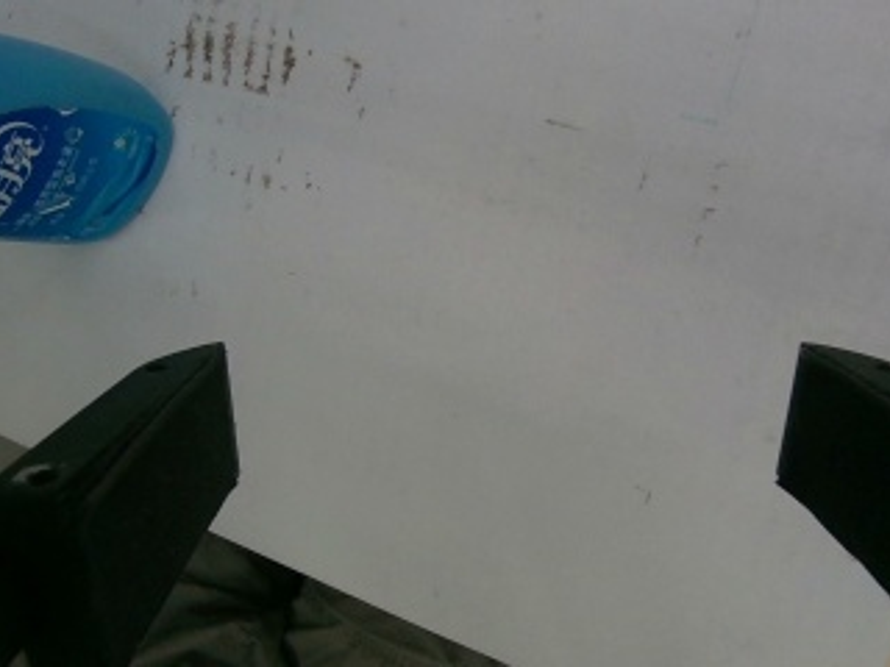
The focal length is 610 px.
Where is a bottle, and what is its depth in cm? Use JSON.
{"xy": [18, 137], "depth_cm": 23.2}
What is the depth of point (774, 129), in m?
0.225
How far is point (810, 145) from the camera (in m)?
0.222
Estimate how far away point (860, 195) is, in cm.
21.9
